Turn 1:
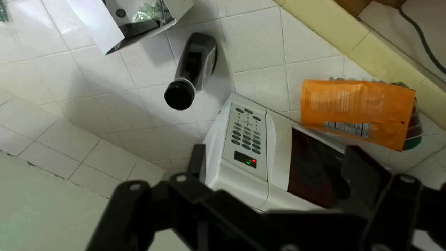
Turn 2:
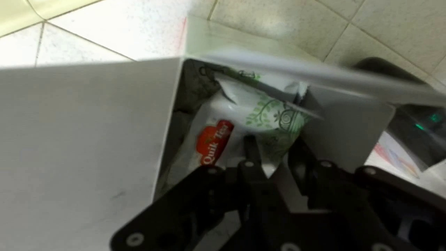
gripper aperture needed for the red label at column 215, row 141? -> Roughly 1.8 cm.
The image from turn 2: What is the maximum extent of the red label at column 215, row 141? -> Roughly 2.9 cm.
